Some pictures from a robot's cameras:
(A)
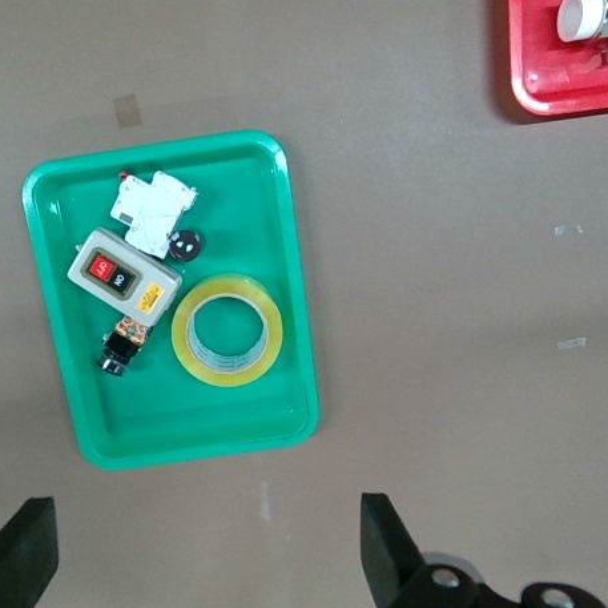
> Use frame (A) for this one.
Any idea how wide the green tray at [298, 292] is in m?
0.264 metres
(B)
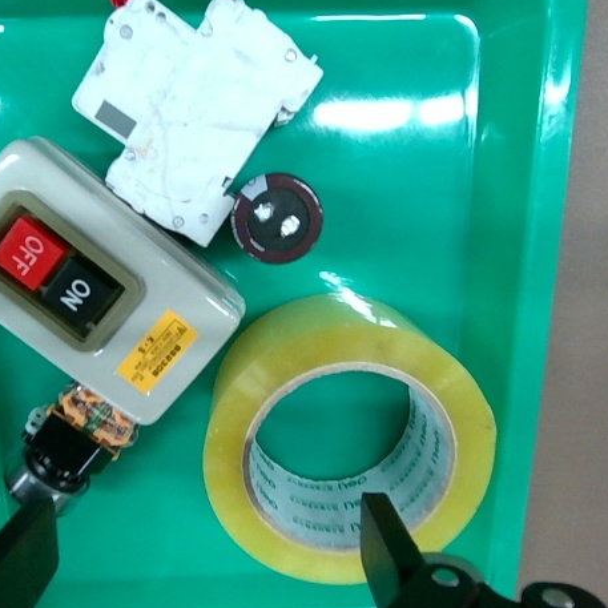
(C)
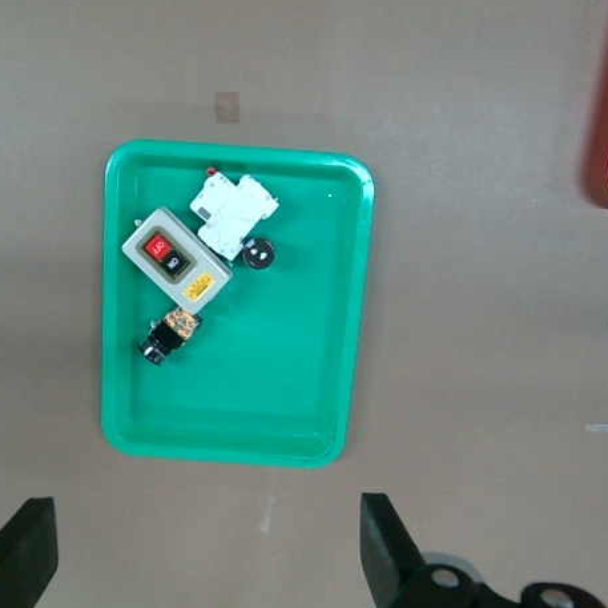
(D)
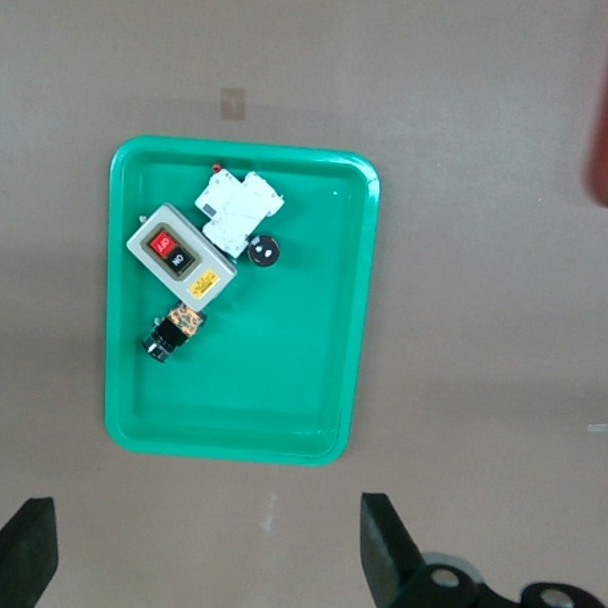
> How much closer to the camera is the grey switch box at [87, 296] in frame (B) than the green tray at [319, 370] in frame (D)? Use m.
0.396 metres
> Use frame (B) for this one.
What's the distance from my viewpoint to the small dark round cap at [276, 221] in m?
0.171 metres
